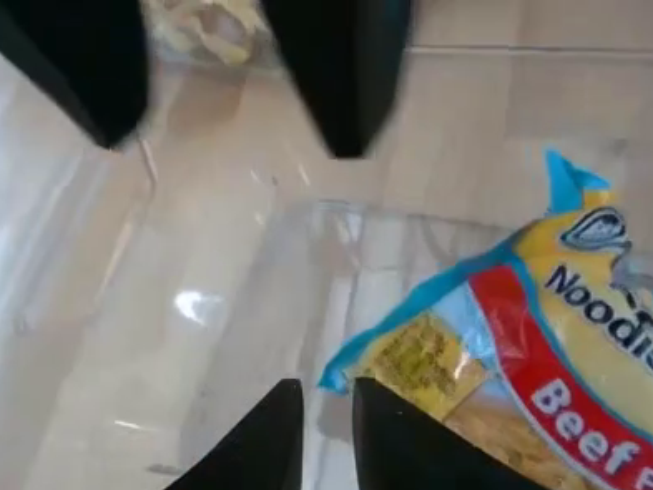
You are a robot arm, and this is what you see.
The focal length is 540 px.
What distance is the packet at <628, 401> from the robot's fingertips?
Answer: approximately 3.3 in
